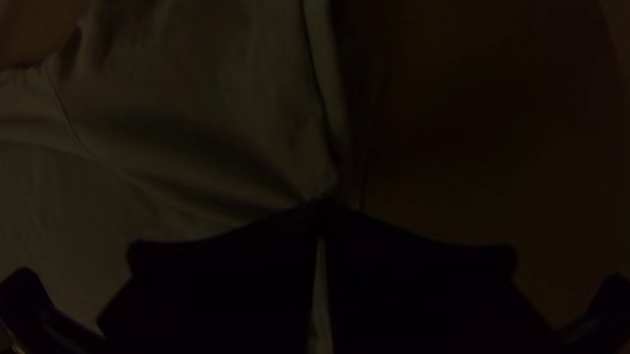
Q1. which of the cloth seen at column 181, row 107 and the surface at column 431, row 31 does the camera see from farther away
A. the cloth seen at column 181, row 107 B. the surface at column 431, row 31
A1. B

Q2. What distance separates the surface at column 229, row 167 from the camera?
A. 6.2 centimetres B. 11.4 centimetres C. 21.1 centimetres D. 3.3 centimetres
A2. B

Q3. Using depth, how far is the cloth seen at column 181, row 107 from the surface at column 233, row 98?
A. 2.7 centimetres B. 4.0 centimetres
A3. A

Q4. Depth to the surface at column 233, row 98, please.
A. 18.5 centimetres B. 11.2 centimetres
A4. B

Q5. Camera distance of the surface at column 104, row 38?
A. 17.1 centimetres B. 11.0 centimetres
A5. B

Q6. How far back from the lens is the surface at column 309, row 186?
A. 11.0 centimetres B. 22.0 centimetres
A6. A

Q7. What's the camera's distance to the surface at column 153, row 217?
A. 4.9 centimetres B. 12.2 centimetres C. 19.2 centimetres D. 7.7 centimetres
A7. B

